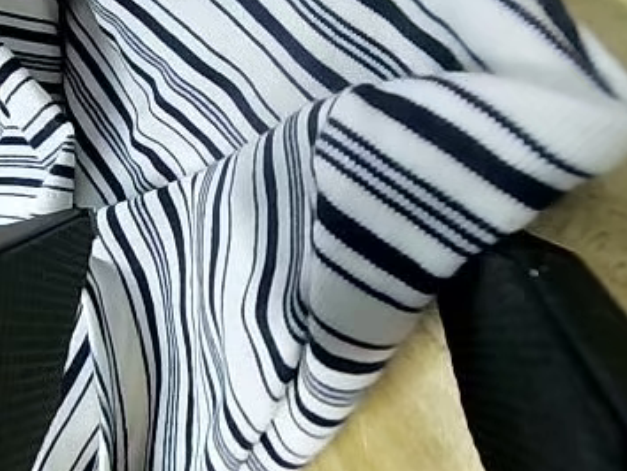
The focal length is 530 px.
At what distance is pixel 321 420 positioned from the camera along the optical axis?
0.113 m

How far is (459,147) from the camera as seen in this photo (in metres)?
0.073

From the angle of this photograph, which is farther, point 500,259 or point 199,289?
point 199,289

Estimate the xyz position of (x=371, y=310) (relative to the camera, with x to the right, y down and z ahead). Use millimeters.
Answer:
(9, 12, 92)

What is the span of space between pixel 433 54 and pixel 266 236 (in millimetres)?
52

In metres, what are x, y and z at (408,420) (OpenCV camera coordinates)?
(0.018, 0.035, 0.106)

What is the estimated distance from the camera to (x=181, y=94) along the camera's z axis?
14.2 centimetres

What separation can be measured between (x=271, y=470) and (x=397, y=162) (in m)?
0.084

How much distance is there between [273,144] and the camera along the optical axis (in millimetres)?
117

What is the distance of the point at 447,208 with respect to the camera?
0.249 feet

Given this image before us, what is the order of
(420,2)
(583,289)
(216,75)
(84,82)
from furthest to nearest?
(84,82), (216,75), (420,2), (583,289)

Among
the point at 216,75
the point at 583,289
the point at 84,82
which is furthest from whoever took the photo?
the point at 84,82

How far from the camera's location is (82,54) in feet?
0.581

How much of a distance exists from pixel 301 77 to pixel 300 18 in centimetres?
1.2

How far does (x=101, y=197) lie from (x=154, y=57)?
5.4 cm

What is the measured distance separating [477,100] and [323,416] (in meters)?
0.070

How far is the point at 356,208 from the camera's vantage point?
0.082 m

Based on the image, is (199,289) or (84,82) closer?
(199,289)

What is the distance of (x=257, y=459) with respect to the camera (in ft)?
0.420

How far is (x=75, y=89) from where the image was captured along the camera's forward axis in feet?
0.594

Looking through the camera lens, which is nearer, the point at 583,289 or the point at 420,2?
the point at 583,289

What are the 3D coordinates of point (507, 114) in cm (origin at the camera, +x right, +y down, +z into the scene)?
(2.6, -1.6, 7.4)

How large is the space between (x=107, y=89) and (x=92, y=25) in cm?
2.4
